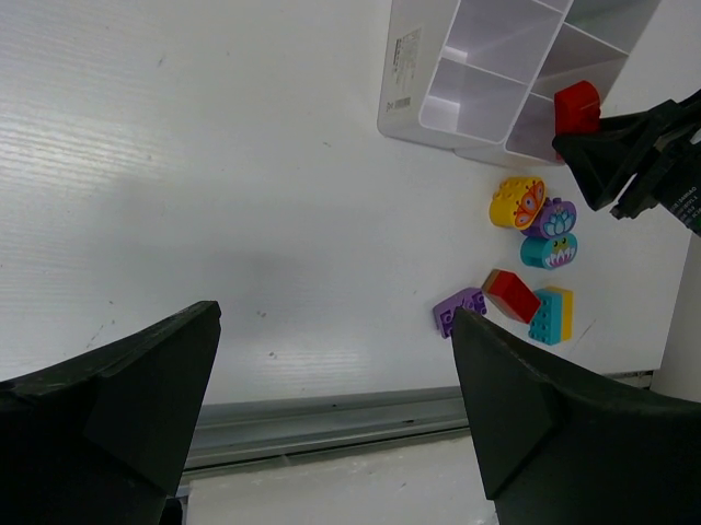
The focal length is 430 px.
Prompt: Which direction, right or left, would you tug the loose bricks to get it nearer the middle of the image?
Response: Left.

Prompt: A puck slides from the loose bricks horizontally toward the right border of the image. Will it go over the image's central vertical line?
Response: No.

